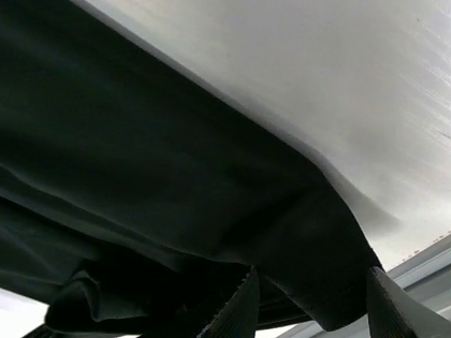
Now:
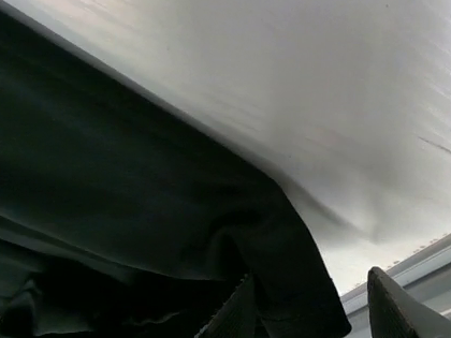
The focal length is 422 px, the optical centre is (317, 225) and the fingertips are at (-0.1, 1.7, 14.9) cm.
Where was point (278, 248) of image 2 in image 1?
[316, 228]
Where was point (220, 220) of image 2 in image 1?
[264, 204]
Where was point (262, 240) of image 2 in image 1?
[301, 222]
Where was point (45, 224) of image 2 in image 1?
[103, 211]
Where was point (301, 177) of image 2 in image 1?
[338, 164]
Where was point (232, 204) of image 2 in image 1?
[276, 189]
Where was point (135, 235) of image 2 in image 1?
[183, 221]
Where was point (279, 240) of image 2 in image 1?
[318, 221]
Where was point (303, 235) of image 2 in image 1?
[344, 215]
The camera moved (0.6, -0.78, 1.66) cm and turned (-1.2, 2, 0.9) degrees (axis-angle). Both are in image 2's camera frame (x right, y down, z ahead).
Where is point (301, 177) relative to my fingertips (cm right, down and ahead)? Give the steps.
In image 1: (338, 164)
Lens distortion: too large to triangulate
Depth by eye ≈ 13.5 cm
Right of the camera = (x - centre x) · depth / focal length = (301 - 317) · 13.5 / 422 = -0.5 cm
Down from the camera = (y - centre y) · depth / focal length = (177 - 225) · 13.5 / 422 = -1.5 cm
From the fingertips = (right, down, depth) - fingertips = (-0.5, -1.5, 13.5) - (-0.1, 1.7, 14.9) = (-0.4, -3.2, -1.4) cm
Between the fingers? no
